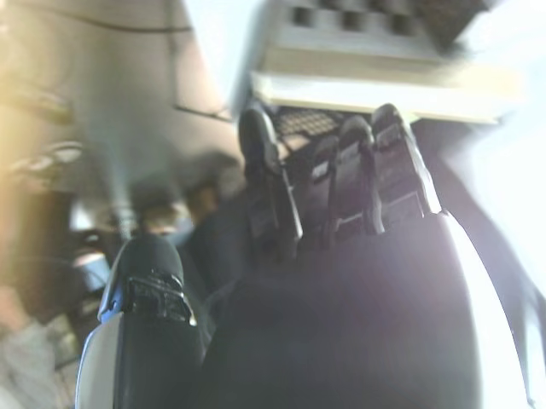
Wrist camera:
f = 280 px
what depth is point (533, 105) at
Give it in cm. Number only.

38.6

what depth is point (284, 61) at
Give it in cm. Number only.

14.3

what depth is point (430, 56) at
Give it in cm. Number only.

15.7

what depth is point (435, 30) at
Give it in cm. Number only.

15.6

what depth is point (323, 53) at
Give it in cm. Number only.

14.7

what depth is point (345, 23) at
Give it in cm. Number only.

15.4

